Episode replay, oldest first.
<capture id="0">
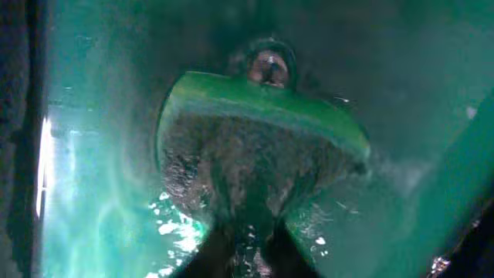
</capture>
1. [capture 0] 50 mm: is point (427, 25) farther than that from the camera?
yes
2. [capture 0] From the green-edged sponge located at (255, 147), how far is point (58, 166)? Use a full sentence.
The straight-line distance between the green-edged sponge located at (255, 147) and point (58, 166) is 80 mm.
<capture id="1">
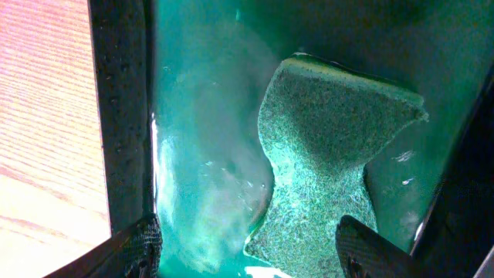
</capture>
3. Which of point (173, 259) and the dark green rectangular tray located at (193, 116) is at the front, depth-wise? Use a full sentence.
Comparing how far point (173, 259) and the dark green rectangular tray located at (193, 116) are from the camera, the nearer is the dark green rectangular tray located at (193, 116).
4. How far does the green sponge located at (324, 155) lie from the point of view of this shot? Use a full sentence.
In this image, the depth of the green sponge located at (324, 155) is roughly 113 mm.
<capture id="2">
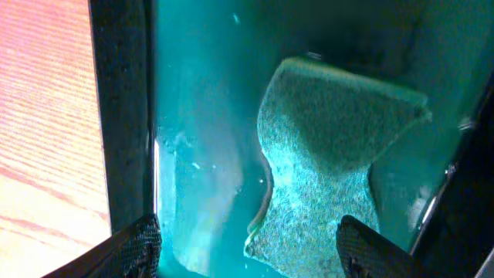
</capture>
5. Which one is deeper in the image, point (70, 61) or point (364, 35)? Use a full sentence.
From the camera's viewpoint, the farther of point (364, 35) and point (70, 61) is point (70, 61).
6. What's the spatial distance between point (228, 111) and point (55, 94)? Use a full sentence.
Point (55, 94) lies at a distance from point (228, 111) of about 146 mm.
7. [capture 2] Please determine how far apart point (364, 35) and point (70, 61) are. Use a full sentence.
distance from point (364, 35) to point (70, 61) is roughly 195 mm
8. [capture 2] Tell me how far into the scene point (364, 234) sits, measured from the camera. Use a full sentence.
Point (364, 234) is at a depth of 77 mm.
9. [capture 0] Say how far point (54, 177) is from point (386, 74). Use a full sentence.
The distance of point (54, 177) from point (386, 74) is about 135 mm.
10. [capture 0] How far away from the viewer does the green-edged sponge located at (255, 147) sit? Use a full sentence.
The photo places the green-edged sponge located at (255, 147) at a depth of 80 mm.
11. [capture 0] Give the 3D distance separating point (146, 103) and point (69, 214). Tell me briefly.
Straight-line distance, point (146, 103) to point (69, 214): 62 mm.
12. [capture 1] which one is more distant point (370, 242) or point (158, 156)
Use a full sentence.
When point (370, 242) and point (158, 156) are compared by camera distance, the farther is point (158, 156).
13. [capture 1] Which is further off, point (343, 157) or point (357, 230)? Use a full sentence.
Of point (343, 157) and point (357, 230), the more remote from the camera is point (343, 157).
